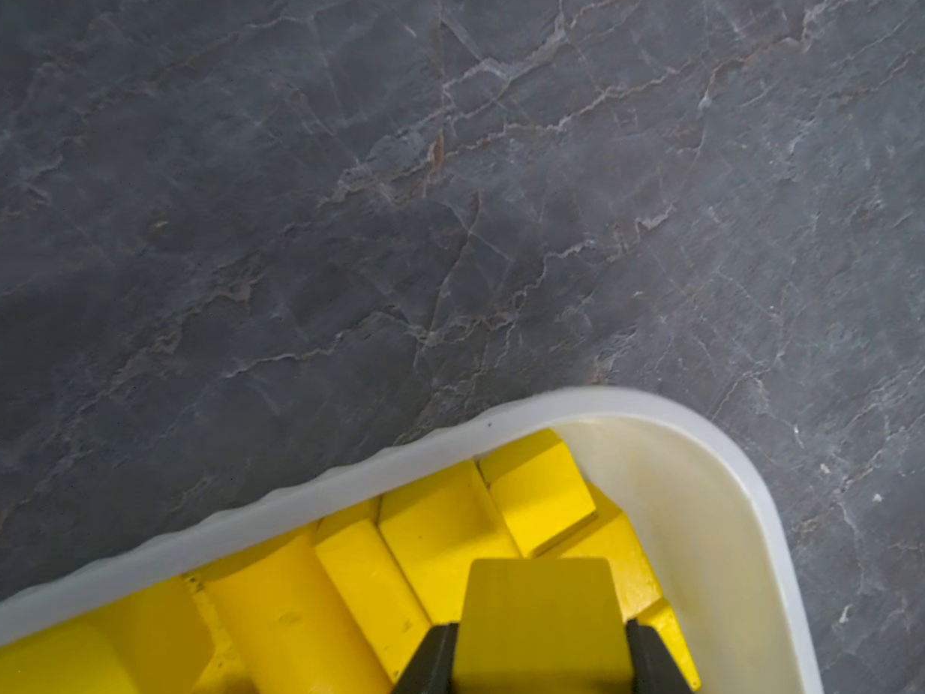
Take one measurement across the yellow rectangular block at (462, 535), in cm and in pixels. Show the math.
Physical size ≈ 2.9 cm
Endpoints: (400, 568), (500, 516)
Size in pixels = √((500 − 400)² + (568 − 516)²) = 113 px
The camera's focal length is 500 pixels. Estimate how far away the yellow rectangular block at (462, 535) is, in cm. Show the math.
Depth = focal length × physical size ÷ size in pixels = 500 × 2.9 ÷ 113 = 12.8 cm
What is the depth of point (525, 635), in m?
0.083
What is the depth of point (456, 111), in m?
0.155
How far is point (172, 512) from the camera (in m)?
0.144
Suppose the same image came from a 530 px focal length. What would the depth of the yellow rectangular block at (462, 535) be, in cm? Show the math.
Depth = focal length × physical size ÷ size in pixels = 530 × 2.9 ÷ 113 = 13.6 cm
